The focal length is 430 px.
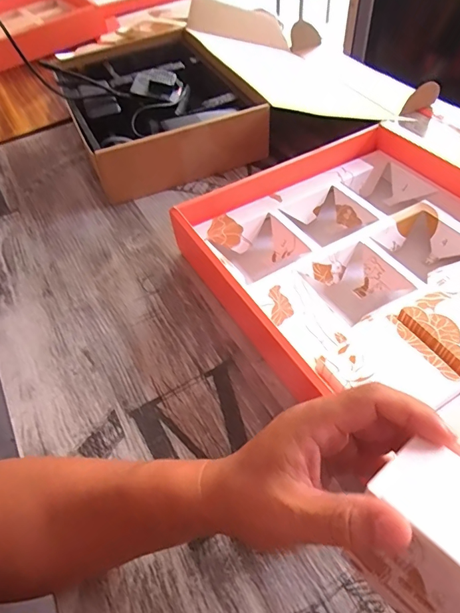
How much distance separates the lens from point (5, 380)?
44.3 centimetres

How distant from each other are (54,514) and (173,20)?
3.904 feet

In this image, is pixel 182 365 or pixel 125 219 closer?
pixel 182 365

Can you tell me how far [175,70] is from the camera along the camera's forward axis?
2.483 ft

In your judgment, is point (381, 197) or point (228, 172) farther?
point (228, 172)

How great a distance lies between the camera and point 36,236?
23.32 inches

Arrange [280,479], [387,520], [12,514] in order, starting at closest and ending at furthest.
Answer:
[387,520] → [280,479] → [12,514]

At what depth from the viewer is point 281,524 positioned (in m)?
0.215

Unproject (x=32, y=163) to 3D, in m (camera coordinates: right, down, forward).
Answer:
(-0.332, -0.241, 0.717)

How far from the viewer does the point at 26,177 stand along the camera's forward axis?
27.37 inches

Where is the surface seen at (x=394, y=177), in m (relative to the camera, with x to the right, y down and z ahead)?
(0.222, -0.174, 0.574)

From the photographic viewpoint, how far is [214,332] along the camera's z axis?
461mm

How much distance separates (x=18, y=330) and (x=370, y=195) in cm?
47.9

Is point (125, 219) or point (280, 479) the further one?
point (125, 219)

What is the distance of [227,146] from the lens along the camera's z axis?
63.6 cm

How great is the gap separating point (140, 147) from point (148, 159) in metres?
0.023

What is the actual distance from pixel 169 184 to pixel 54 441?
404 mm

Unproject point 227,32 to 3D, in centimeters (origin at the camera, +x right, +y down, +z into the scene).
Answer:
(-0.6, -57.7, 89.5)

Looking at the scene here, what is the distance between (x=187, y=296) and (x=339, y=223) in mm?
218

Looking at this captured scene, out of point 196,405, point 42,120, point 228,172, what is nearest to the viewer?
point 196,405

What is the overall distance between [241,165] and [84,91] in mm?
326

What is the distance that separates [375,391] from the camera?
0.232 meters

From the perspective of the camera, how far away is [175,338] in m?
0.463
